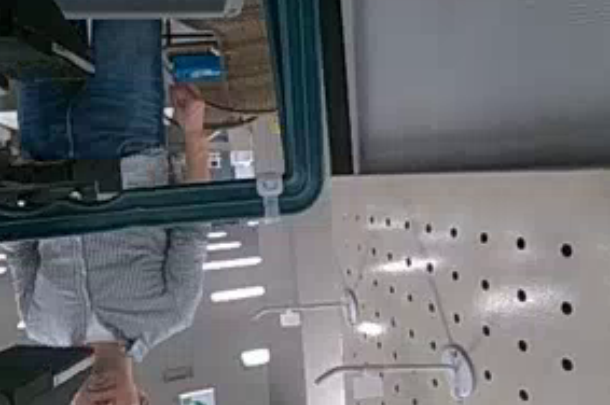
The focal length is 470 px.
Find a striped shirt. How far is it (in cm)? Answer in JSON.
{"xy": [119, 276], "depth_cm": 119.5}
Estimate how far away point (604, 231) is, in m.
0.206
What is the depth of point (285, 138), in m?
0.150
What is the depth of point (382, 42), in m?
0.428
